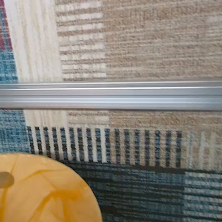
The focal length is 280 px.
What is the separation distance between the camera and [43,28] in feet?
1.264

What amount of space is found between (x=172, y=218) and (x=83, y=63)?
0.284 m

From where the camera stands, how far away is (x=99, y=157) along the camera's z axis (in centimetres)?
47.9

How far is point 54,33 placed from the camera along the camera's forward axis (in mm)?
388

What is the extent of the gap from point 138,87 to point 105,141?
0.117 m

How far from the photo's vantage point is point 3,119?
0.464 metres

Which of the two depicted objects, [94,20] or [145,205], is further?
[145,205]

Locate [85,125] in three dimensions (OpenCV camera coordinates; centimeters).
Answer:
(-4.5, 2.1, 45.5)

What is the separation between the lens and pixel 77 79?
0.419m

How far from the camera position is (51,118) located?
45.4 cm

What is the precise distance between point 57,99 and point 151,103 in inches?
5.06

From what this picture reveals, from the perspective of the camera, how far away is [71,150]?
47.7cm

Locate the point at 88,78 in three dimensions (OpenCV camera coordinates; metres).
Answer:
(-0.038, -0.046, 0.417)

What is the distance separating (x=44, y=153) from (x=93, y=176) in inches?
3.61

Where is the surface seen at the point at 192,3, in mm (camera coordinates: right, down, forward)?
(95, -125, 363)

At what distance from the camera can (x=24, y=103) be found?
40.1 cm

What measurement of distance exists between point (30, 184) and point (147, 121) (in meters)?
0.196

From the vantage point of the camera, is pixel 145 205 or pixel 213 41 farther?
pixel 145 205

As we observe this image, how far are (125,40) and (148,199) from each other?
0.255m

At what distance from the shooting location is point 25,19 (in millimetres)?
380
